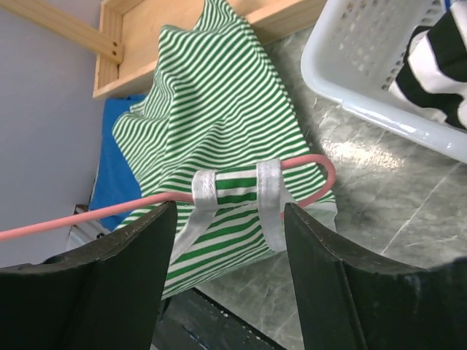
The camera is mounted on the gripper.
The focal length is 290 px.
<question>If you pull the white basket @ (354, 51) toward the centre of the photo, on which side of it are you, left or right?
(1) left
(2) right</question>
<answer>(1) left</answer>
<question>Suppose a robot must pull the white basket @ (354, 51), not push it, so it lines up with the image centre. Which side of the white basket @ (354, 51) should the gripper hold, left or right?
(1) right
(2) left</question>
<answer>(2) left</answer>
